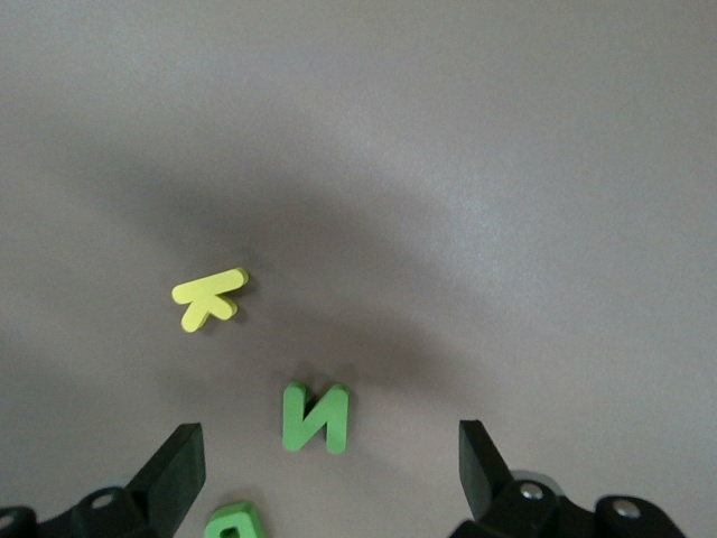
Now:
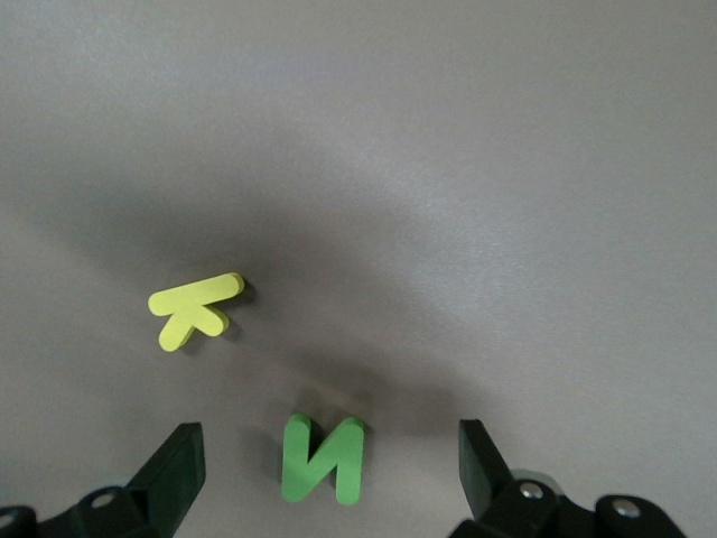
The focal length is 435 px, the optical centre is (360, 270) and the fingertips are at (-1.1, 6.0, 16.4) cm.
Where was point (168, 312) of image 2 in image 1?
[188, 300]
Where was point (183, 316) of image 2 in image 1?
[200, 304]
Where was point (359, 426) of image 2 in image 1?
[345, 392]
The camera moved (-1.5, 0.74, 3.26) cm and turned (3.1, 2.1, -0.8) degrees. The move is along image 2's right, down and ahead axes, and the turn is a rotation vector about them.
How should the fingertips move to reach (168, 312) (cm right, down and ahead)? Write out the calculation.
Match in image 1: (188, 300)
Lens distortion: small
With the camera's turn undone = (188, 300) rotated by (-3.1, -2.1, 0.8) degrees = (168, 322)
Shift in y = 322 - 312 = 10 px
Pixels from centre = 322 - 270 = 52 px
Depth = (focal length × move down - pixels from centre × move ahead) / shift = (435 × 0.74 - 52 × 3.26) / 10 = (321.9 - 169.52) / 10 = 152.38 / 10 = 15.2 cm
Right of the camera = (x - centre x) × depth / focal length = (168 - 360) × 15.2 / 435 = -6.7 cm
Down from the camera = (y - centre y) × depth / focal length = (312 - 270) × 15.2 / 435 = 1.5 cm
From the fingertips = (right, down, depth) - fingertips = (-6.7, 1.5, 15.2) - (-1.1, 6.0, 16.4) = (-5.6, -4.5, -1.2) cm
Would closing now pinch that exact spot? no
